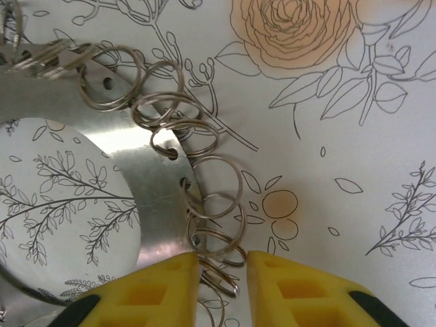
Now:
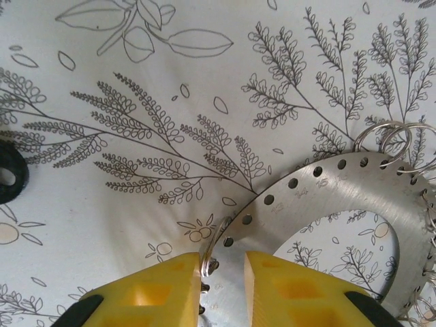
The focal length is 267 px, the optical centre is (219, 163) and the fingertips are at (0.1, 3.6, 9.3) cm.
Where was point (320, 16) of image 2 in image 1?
out of view
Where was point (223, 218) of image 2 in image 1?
out of view
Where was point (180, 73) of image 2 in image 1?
out of view
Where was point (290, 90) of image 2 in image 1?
out of view
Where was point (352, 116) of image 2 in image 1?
out of view
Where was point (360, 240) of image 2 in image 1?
[41, 145]
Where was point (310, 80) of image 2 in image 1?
out of view
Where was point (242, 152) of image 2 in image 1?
out of view
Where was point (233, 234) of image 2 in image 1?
out of view
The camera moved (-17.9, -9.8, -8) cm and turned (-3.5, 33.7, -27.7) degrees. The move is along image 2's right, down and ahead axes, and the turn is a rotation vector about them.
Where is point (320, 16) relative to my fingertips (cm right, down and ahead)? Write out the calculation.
Match in image 1: out of view, so can't triangulate
Depth by eye ≈ 9.2 cm
Right of the camera = (x - centre x) × depth / focal length = (320 - 219) × 9.2 / 267 = 3.5 cm
Down from the camera = (y - centre y) × depth / focal length = (16 - 163) × 9.2 / 267 = -5.1 cm
Offset = (right, down, depth) - fingertips = (3.5, -5.1, 9.2) - (0.1, 3.6, 9.3) = (3.4, -8.7, -0.1) cm
Between the fingers? no
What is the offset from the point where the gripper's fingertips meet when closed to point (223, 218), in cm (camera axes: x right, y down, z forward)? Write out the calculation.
Match in image 1: out of view, so can't triangulate
Depth by eye ≈ 10.5 cm
Right of the camera = (x - centre x) × depth / focal length = (223 - 219) × 10.5 / 267 = 0.2 cm
Down from the camera = (y - centre y) × depth / focal length = (218 - 163) × 10.5 / 267 = 2.2 cm
Offset = (right, down, depth) - fingertips = (0.2, 2.2, 10.5) - (0.1, 3.6, 9.3) = (0.1, -1.4, 1.2) cm
Between the fingers? no
